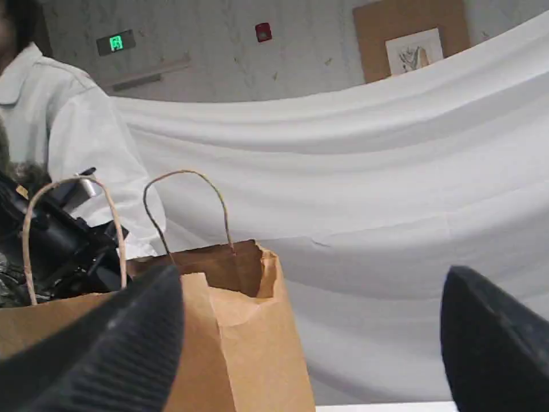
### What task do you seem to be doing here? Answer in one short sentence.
It may be handling a paper bag, as the open gripper is near one, but the exact task isn't clear.

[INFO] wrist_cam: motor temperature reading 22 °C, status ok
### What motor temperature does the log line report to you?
22 °C

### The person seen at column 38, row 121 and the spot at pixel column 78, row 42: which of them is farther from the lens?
The spot at pixel column 78, row 42

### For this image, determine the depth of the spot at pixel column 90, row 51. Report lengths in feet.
15.4 ft

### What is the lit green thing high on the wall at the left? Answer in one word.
Sign

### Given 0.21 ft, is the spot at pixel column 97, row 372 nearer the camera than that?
No

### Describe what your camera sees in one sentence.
Brown paper bags with looped handles stand in front of a draped white cloth, with a person in a white top holding black equipment on the left and two dark, blurry gripper fingers at the lower edges.

